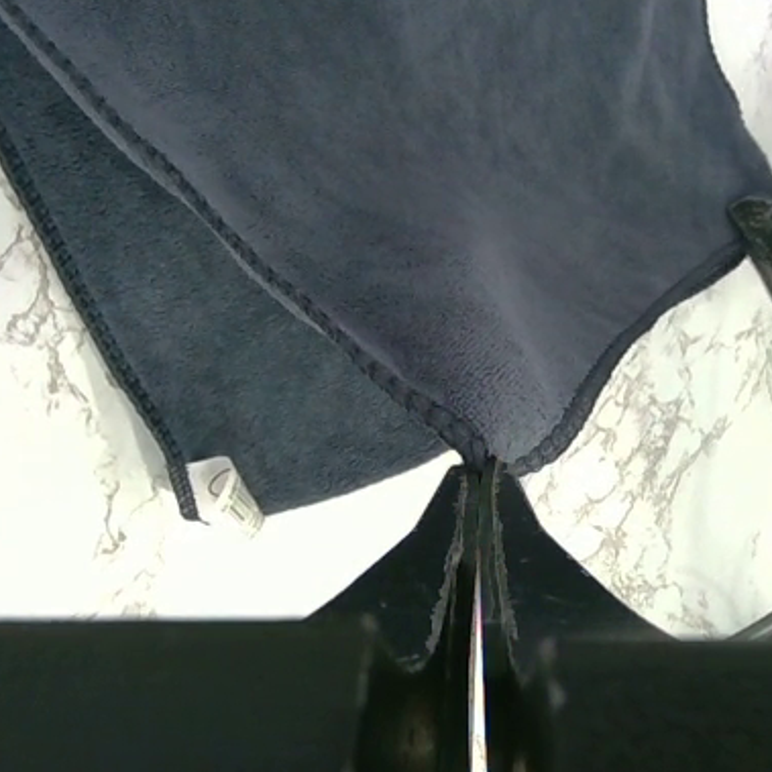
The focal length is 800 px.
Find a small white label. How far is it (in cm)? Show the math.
Location: (227, 504)
Opposite edges: (199, 512), (243, 486)
Size in the image = √((243 - 199)² + (512 - 486)²) = 51 px
Real size ≈ 1.6 cm
Distance from the camera = focal length · real size / size in the image = 800 · 1.6 / 51 = 25.1 cm
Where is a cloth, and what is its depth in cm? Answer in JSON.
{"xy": [367, 166], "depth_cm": 25.7}
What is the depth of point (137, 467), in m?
0.253
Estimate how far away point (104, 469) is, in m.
0.247
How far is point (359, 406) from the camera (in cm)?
28.9
